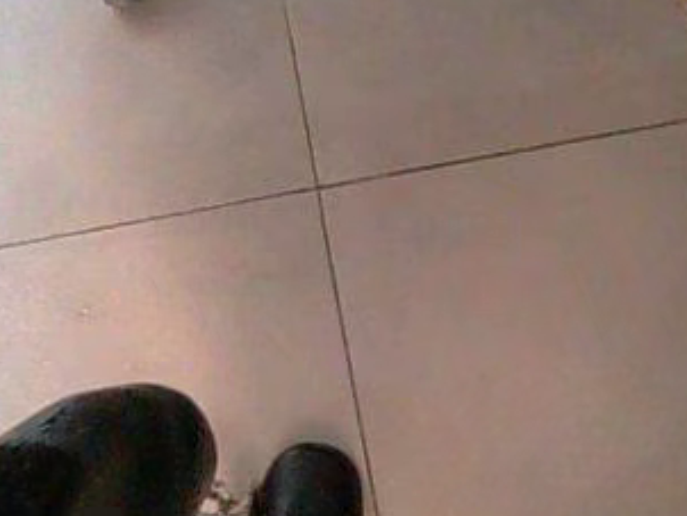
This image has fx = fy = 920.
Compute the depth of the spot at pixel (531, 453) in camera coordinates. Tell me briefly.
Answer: Roughly 61.0 cm from the viewpoint.
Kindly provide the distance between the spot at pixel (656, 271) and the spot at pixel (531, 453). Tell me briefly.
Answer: I'd say 15.2 cm.
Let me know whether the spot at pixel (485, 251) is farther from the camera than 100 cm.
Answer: No
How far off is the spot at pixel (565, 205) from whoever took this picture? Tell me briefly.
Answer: Depth: 62.2 cm.
